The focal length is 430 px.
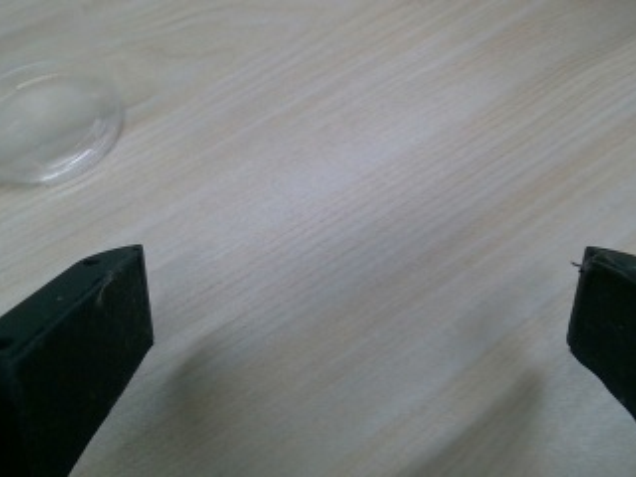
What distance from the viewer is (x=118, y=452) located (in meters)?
0.10

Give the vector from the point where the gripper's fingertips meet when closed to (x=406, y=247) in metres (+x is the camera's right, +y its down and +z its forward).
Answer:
(0.014, -0.005, 0.006)

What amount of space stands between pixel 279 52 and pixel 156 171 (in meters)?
0.06

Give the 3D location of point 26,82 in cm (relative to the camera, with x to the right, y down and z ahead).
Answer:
(-10.1, -5.4, 15.0)

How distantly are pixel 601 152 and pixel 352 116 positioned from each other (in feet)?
0.26

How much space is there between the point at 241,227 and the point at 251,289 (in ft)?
0.06

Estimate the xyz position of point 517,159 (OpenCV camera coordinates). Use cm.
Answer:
(6.1, -2.4, 13.2)

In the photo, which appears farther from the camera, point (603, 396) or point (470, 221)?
point (470, 221)

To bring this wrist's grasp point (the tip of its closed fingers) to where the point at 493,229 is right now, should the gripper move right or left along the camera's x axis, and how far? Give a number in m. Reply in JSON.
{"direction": "right", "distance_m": 0.039}

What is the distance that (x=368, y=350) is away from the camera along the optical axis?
0.351ft

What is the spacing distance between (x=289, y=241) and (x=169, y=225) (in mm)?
35

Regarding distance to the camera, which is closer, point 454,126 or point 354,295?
point 354,295

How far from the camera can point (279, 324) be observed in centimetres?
11.0

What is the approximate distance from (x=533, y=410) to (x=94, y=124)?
15.1 cm

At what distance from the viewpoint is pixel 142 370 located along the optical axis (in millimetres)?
105

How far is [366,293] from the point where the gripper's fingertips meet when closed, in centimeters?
0.7

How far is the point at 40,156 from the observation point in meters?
0.14

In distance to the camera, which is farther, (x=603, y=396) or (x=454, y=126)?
(x=454, y=126)

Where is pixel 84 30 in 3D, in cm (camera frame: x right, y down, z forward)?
(-8.8, -7.8, 16.1)

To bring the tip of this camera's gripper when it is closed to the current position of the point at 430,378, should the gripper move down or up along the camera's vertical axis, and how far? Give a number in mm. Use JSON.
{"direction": "down", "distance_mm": 26}

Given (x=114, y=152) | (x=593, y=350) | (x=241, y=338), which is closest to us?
(x=593, y=350)

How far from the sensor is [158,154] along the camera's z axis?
135mm

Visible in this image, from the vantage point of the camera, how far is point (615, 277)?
7.6cm

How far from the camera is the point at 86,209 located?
0.13m

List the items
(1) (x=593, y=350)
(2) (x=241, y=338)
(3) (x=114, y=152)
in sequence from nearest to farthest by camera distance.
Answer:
(1) (x=593, y=350), (2) (x=241, y=338), (3) (x=114, y=152)

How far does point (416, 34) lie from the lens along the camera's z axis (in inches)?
6.19

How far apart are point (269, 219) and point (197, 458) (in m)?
0.06
